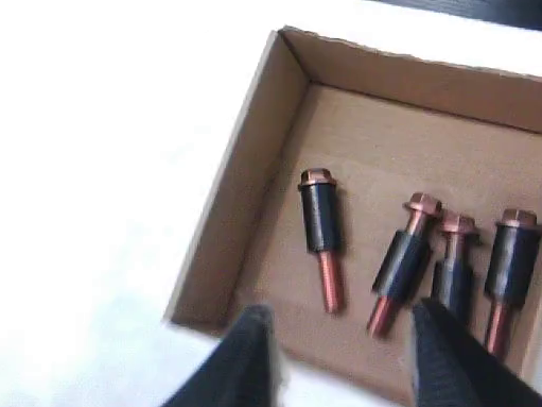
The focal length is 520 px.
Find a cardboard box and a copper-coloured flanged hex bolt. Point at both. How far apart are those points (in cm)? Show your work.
Cardboard box: at (489, 140), depth ≈ 27.9 cm
Copper-coloured flanged hex bolt: at (406, 259), depth ≈ 25.4 cm
Offset in the image plane ≈ 7.6 cm
Depth offset = 27.9 - 25.4 = 2.5 cm
Total distance = √(offset in the image plane² + depth offset²) = √(7.6² + 2.5²) = 8.0 cm
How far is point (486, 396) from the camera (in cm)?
7.8
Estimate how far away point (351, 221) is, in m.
0.279
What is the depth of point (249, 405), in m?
0.093
